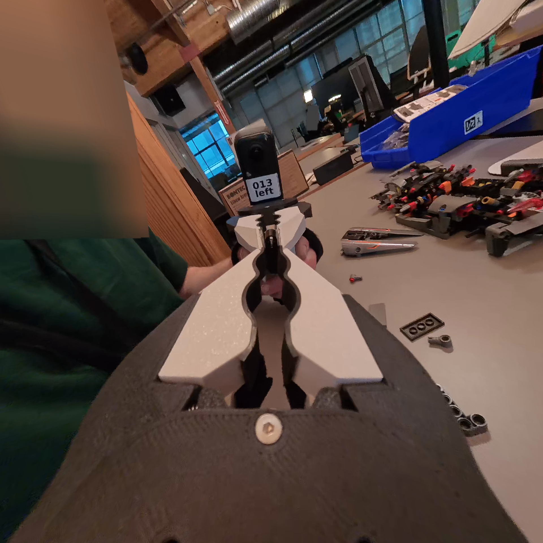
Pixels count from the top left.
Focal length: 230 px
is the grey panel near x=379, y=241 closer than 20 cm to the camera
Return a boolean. false
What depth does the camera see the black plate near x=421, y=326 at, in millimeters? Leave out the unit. 209
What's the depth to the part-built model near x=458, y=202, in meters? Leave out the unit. 0.256
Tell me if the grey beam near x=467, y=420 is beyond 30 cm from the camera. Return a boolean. false
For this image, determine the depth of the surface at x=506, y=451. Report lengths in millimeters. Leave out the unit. 127
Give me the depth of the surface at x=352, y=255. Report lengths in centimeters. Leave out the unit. 35.7
